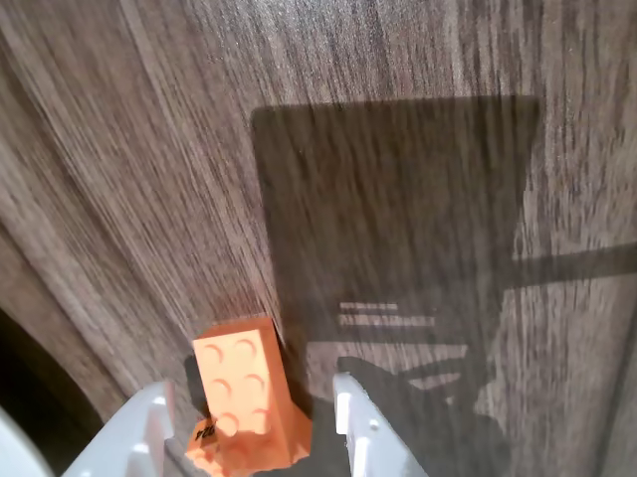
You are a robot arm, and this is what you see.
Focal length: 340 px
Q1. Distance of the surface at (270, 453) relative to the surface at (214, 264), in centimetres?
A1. ~5.0 cm

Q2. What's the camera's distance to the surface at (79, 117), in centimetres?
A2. ~7.4 cm

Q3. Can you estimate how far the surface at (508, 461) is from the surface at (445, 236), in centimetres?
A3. ~8.2 cm

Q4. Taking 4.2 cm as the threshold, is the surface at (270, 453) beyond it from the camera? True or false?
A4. True

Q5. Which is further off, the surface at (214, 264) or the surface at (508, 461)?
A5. The surface at (508, 461)

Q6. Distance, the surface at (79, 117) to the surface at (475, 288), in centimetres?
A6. ~9.5 cm

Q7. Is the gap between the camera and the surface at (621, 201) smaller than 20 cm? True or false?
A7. True

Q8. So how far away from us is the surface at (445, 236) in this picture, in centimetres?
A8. ~7.5 cm

